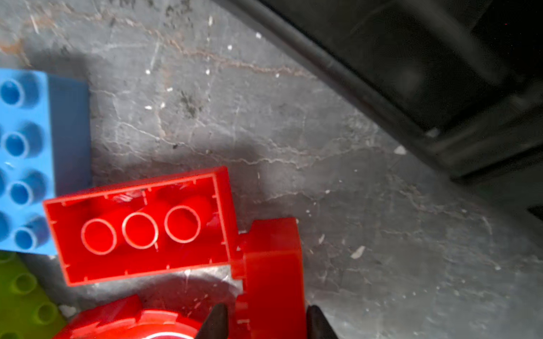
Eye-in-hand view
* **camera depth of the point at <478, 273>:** 10.7 cm.
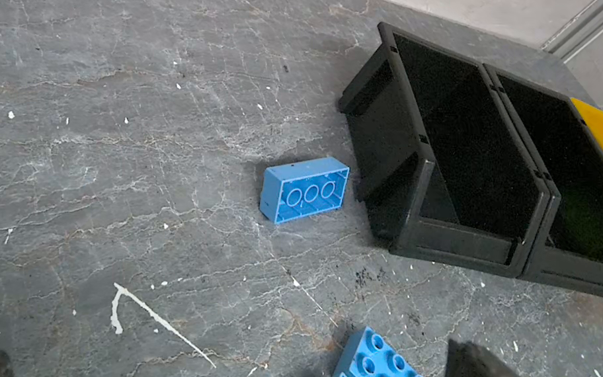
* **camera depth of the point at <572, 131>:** 48.4 cm.
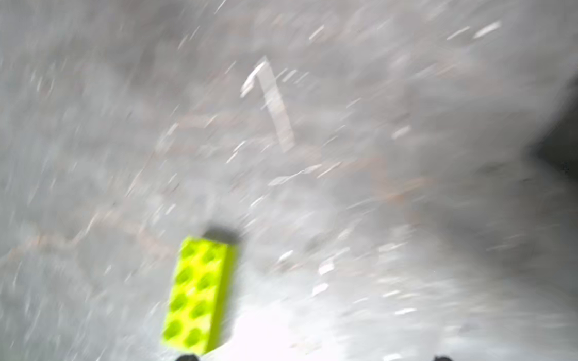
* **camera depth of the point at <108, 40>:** 32.4 cm.
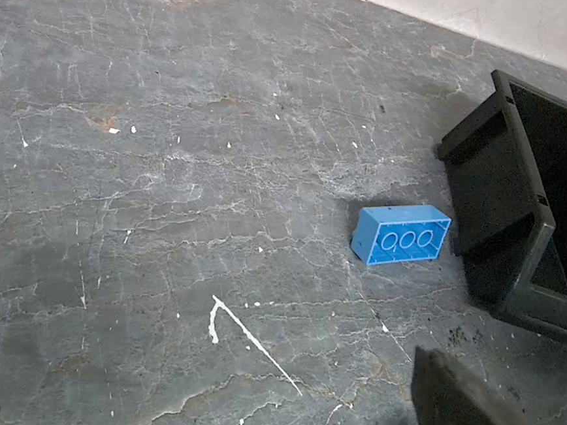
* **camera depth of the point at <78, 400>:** 21.6 cm.
